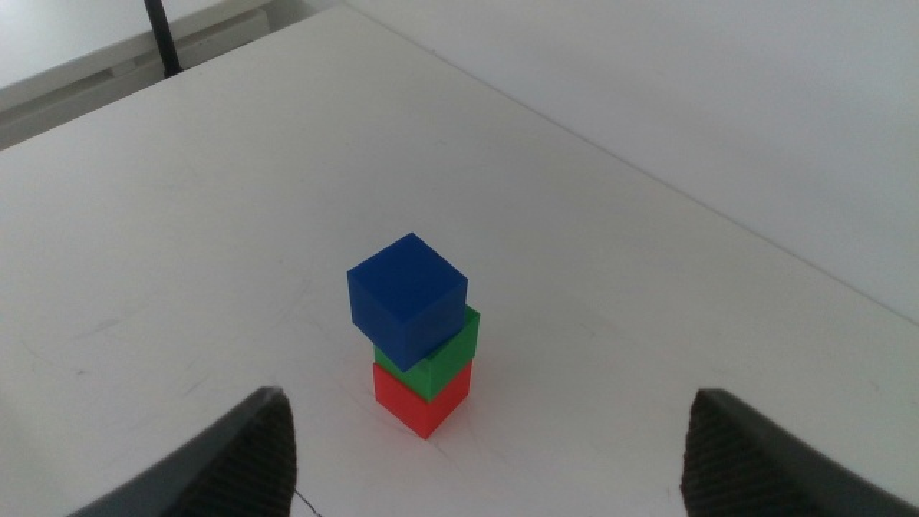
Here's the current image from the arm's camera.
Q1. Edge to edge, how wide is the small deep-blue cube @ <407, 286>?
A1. 0.070 m

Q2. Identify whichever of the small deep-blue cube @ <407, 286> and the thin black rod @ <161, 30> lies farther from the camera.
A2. the thin black rod

